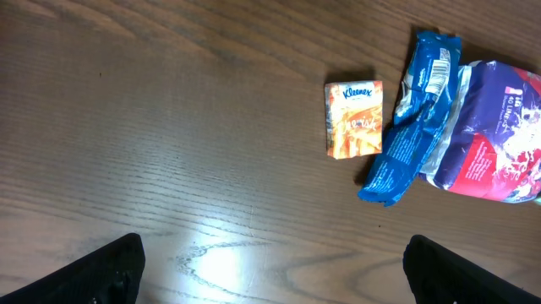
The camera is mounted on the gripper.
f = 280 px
What depth does the camera see pixel (122, 217) at? (Unit: cm)
Answer:
27.4 cm.
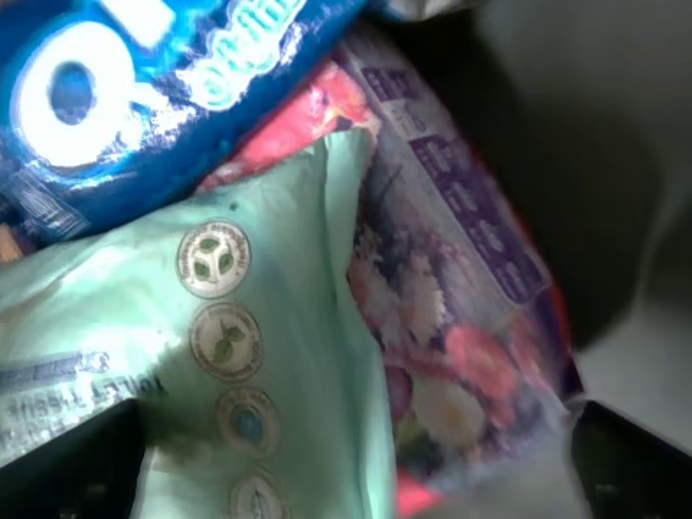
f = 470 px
What depth does the camera see pixel (65, 348) at? (Unit: cm)
Answer:
9.3 cm.
